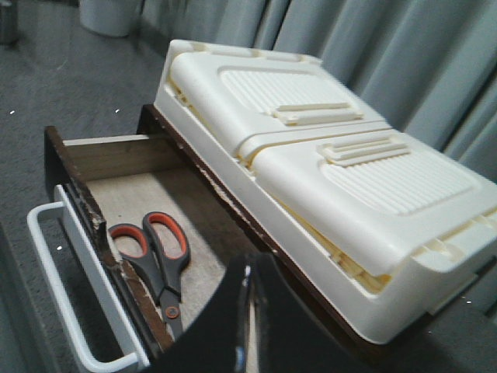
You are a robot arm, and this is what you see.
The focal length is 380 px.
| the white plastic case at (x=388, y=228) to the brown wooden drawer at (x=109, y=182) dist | 30.7cm |
